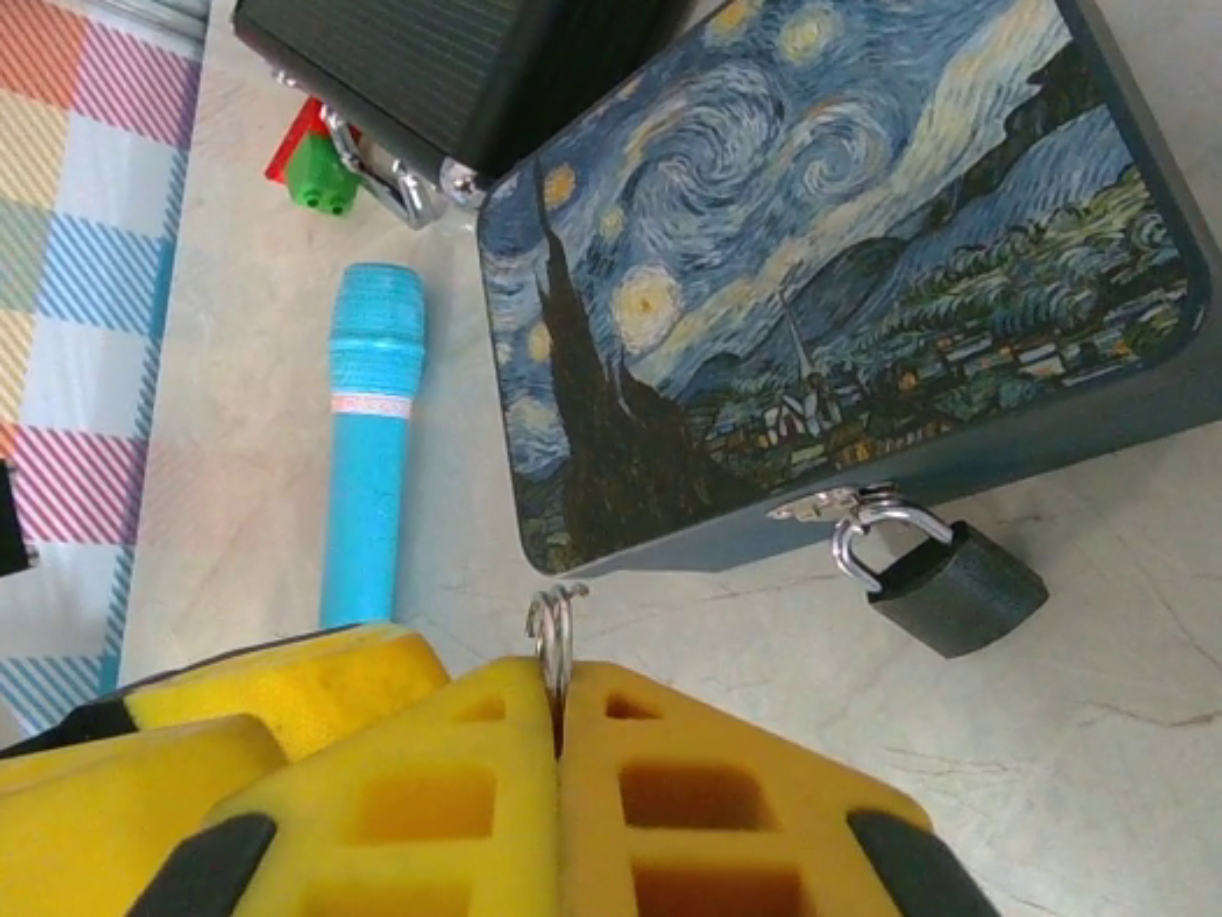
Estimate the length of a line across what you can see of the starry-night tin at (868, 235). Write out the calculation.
Actual size ≈ 17.3 cm
Edge pixels: (504, 419), (1142, 98)
Size in pixels = √((1142 − 504)² + (419 − 98)²) = 714 px
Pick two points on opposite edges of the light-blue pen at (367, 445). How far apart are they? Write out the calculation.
Actual size ≈ 3.3 cm
Edge pixels: (332, 444), (406, 447)
Size in pixels = √((406 − 332)² + (447 − 444)²) = 74 px
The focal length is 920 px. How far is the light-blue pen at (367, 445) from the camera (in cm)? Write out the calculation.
Depth = focal length × actual size ÷ size in pixels = 920 × 3.3 ÷ 74 = 41.0 cm
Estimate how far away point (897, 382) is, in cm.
18.4
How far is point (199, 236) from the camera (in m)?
0.688
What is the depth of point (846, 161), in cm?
20.2
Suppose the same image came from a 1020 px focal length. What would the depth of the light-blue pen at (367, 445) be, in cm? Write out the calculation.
Depth = focal length × actual size ÷ size in pixels = 1020 × 3.3 ÷ 74 = 45.5 cm
